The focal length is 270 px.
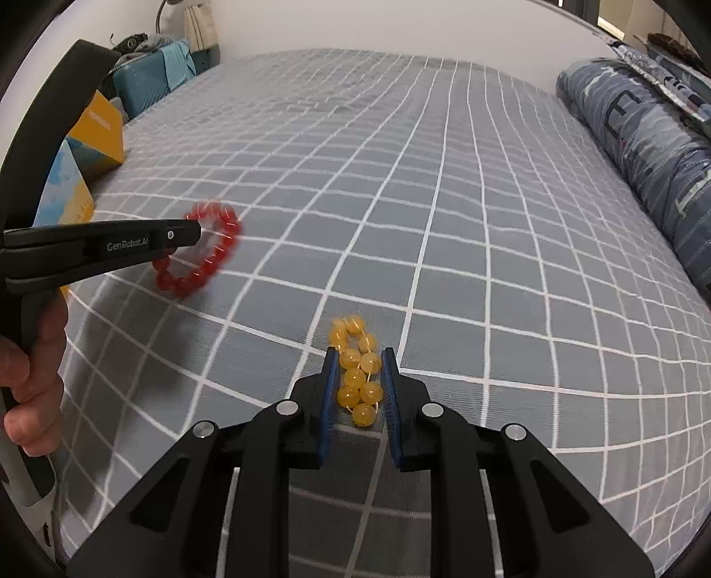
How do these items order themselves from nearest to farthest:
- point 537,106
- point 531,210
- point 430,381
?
point 430,381 → point 531,210 → point 537,106

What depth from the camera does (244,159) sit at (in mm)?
281

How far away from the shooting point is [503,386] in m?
0.128

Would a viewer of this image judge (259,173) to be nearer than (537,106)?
Yes

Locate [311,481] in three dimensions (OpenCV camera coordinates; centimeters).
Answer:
(-2.3, 8.7, 10.0)

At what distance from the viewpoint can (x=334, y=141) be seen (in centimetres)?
31.3

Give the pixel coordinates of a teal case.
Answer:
(146, 82)

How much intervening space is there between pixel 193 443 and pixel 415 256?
6.59 inches

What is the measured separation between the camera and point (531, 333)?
5.82 inches

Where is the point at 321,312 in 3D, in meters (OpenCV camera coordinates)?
(-0.023, 0.013, 0.154)

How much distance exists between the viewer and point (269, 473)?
0.048m

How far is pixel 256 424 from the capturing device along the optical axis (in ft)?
0.209

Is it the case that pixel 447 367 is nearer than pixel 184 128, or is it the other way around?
pixel 447 367

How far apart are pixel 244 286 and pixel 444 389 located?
0.133 meters

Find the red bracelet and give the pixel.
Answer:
[209,262]

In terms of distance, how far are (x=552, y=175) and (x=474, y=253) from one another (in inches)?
11.18

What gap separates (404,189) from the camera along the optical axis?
24.3cm

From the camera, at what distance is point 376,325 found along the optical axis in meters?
0.151

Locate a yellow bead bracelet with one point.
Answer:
(358,378)

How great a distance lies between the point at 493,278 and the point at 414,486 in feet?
0.460
